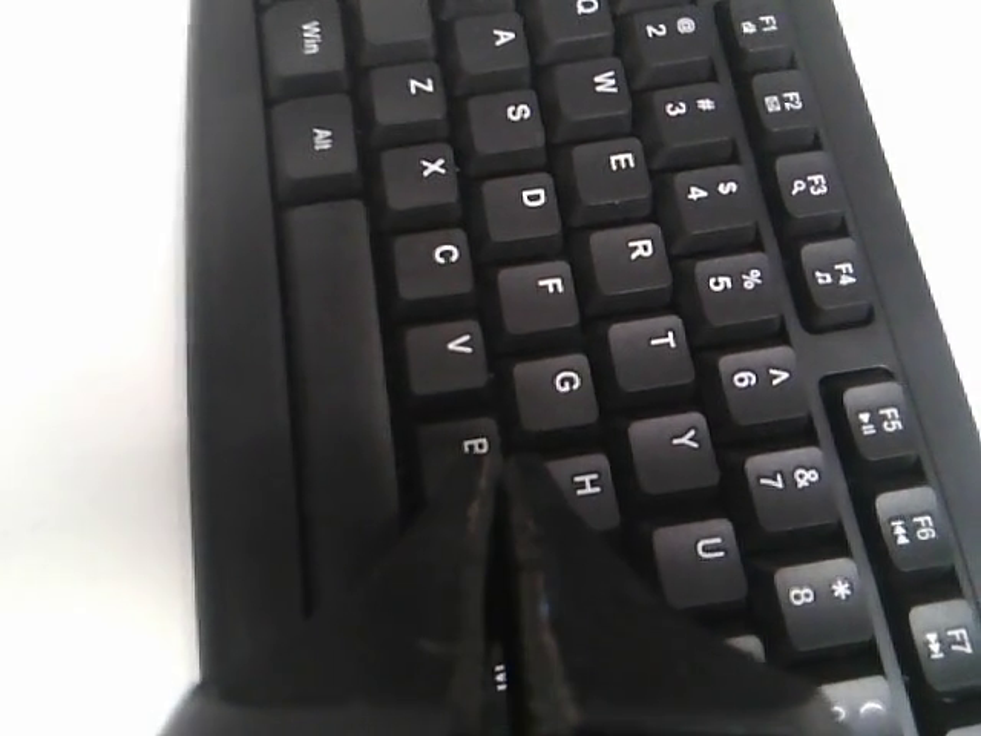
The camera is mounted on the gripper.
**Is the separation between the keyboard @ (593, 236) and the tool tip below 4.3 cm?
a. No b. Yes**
a.

